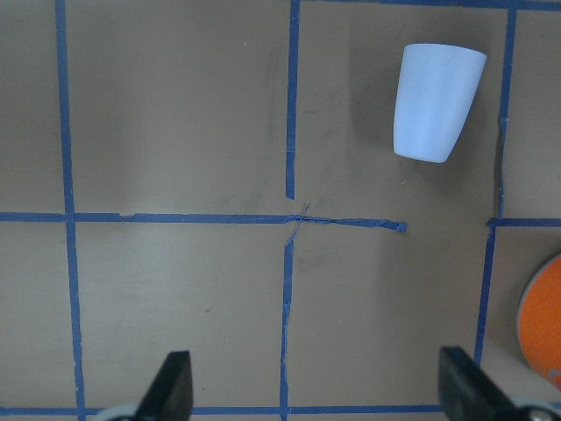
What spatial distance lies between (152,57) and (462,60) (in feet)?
1.006

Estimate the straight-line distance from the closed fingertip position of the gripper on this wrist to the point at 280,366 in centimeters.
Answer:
35.6

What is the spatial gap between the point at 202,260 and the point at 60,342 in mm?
196

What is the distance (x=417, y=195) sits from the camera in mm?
465

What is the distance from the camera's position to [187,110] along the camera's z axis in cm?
43.8

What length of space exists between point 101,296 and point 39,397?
15.0 cm

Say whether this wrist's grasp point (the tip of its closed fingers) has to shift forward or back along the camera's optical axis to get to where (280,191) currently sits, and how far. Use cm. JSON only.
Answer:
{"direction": "forward", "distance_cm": 29.7}

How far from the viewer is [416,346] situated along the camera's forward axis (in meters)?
0.496

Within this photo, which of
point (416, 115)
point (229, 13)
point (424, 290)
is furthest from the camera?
point (424, 290)

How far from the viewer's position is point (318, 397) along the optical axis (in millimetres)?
501

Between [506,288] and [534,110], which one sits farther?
[506,288]

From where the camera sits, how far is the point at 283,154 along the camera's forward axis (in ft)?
1.479

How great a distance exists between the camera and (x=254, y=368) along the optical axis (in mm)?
491

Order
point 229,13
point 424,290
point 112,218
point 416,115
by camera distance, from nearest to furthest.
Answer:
point 416,115 → point 229,13 → point 112,218 → point 424,290

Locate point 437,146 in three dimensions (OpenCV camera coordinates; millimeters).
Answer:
(152, -64, 397)

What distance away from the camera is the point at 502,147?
46.0 cm

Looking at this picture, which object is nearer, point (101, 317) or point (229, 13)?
point (229, 13)

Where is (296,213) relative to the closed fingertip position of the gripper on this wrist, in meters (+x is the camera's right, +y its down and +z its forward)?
(0.005, -0.056, 0.302)

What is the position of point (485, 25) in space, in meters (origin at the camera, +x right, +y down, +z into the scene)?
(0.220, -0.201, 0.438)

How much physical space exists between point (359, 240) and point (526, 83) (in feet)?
0.831

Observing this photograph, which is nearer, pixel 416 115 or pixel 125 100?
pixel 416 115

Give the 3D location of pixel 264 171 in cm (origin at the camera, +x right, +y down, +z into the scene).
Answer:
(-1.9, -4.5, 45.3)

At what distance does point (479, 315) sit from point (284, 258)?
0.812 feet

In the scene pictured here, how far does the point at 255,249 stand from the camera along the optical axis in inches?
18.39

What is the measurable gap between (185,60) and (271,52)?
0.299 ft

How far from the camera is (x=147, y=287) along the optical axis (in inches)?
18.46

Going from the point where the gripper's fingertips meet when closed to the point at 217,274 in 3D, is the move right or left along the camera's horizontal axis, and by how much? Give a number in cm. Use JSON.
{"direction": "left", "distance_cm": 8.6}
